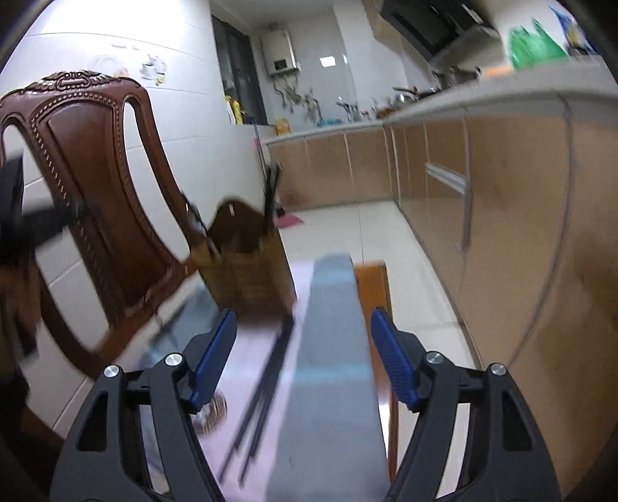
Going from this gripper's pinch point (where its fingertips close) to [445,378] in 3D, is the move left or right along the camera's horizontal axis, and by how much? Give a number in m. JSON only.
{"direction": "right", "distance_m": 0.044}

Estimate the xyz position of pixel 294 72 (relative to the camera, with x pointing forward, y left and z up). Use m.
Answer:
(2.124, 0.136, 2.017)

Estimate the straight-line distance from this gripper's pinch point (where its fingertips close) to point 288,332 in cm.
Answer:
23.3

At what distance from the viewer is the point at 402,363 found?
0.245ft

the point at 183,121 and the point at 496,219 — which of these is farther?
the point at 183,121

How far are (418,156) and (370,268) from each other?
0.886 metres

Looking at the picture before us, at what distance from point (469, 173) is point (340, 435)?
70.5cm

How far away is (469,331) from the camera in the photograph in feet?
2.050

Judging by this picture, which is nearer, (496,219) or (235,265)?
(235,265)

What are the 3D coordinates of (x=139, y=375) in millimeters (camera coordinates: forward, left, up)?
(64, 63, -47)

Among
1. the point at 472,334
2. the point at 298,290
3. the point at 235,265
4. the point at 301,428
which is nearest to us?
the point at 301,428

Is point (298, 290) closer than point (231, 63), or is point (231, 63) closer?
point (298, 290)

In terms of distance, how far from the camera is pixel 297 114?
2.385 meters

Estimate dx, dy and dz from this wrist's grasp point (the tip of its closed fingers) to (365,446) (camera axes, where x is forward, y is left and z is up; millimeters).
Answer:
(30, -54, -146)

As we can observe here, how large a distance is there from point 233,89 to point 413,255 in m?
2.068

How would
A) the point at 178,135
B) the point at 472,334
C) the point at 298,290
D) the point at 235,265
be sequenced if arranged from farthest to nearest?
1. the point at 178,135
2. the point at 472,334
3. the point at 298,290
4. the point at 235,265

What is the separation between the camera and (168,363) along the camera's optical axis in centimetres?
6.8

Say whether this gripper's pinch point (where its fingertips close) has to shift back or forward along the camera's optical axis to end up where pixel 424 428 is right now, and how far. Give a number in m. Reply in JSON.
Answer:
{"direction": "back", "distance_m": 0.086}

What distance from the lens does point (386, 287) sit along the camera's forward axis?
0.403m

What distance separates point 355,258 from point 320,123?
59.72 inches

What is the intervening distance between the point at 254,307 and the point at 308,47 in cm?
283.6

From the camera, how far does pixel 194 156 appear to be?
3.633 feet

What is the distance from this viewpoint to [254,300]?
0.379 metres

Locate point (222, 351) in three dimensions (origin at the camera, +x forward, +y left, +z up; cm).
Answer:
(9.2, 3.6, -4.4)

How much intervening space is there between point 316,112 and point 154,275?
2537mm

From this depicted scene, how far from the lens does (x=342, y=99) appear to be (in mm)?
2180

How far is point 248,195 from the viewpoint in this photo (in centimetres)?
171.2
